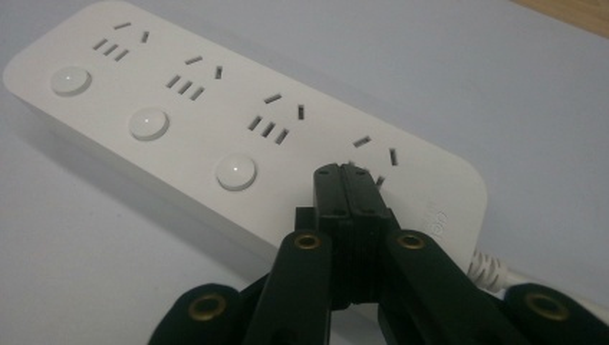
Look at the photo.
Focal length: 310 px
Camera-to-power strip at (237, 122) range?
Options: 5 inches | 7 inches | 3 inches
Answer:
5 inches
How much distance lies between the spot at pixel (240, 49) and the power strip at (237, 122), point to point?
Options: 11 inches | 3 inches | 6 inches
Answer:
3 inches
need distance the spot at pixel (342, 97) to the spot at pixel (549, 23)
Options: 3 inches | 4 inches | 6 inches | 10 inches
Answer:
6 inches
